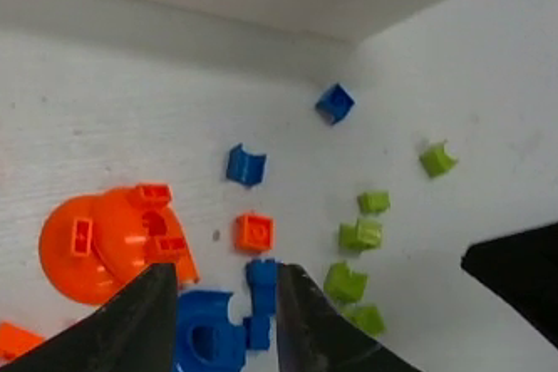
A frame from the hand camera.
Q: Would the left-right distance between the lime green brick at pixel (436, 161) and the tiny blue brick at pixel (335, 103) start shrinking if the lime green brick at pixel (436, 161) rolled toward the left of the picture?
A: Yes
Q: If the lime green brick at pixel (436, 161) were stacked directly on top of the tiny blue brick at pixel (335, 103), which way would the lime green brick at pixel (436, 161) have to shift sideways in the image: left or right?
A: Left
